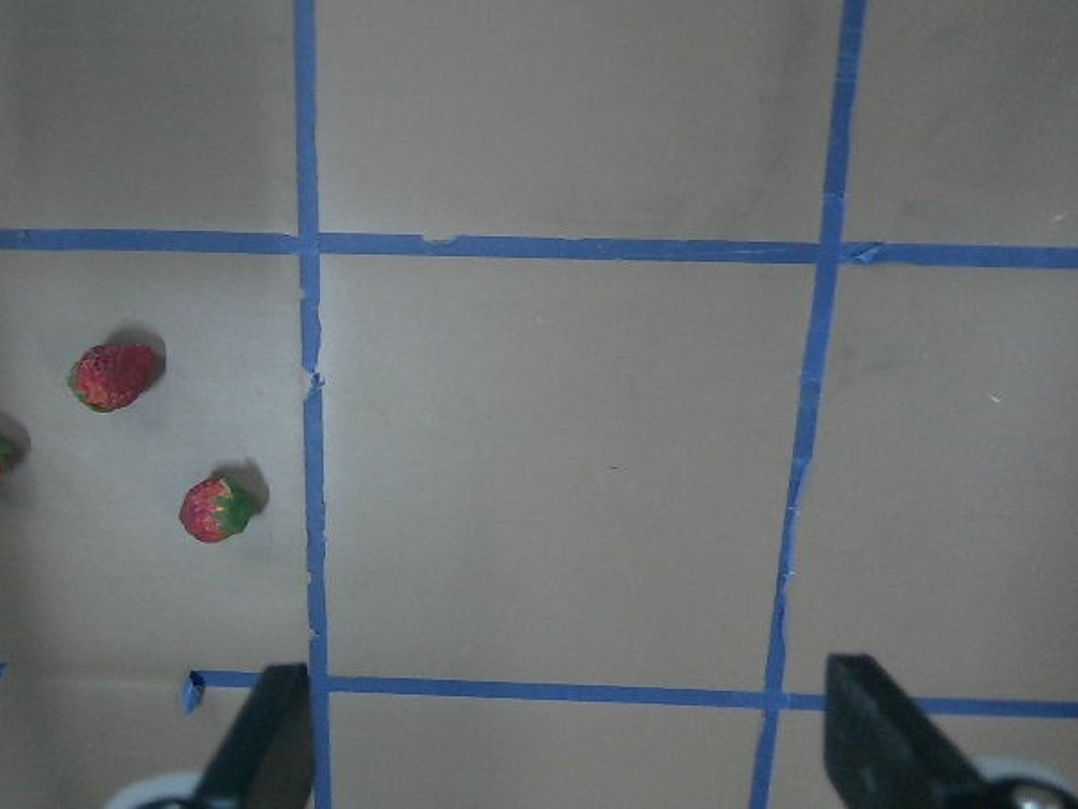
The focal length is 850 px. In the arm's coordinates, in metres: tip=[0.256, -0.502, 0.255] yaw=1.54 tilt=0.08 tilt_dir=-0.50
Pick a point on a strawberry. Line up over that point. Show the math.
Strawberry: at (109, 377)
Spot straight below the gripper: (548, 401)
Offset right in the image ~ -0.202 m
Offset up in the image ~ 0.021 m
Image right, in the arm's axes = (cos(yaw), sin(yaw)) = (cos(1.54), sin(1.54)) = (0.031, 1.000)
Image up, in the arm's axes = (-sin(yaw), cos(yaw)) = (-1.000, 0.031)
Move = offset right * image right + offset up * image up = -0.202 * (0.031, 1.000) + 0.021 * (-1.000, 0.031) = (-0.027, -0.201) m
Target = tip + move = (0.256, -0.502) + (-0.027, -0.201) = (0.229, -0.703) m
Length of the move = sqrt((-0.027)**2 + (-0.201)**2) = 0.203 m
Already lined up (within 0.02 m)? 0.203 >= 0.02, so no
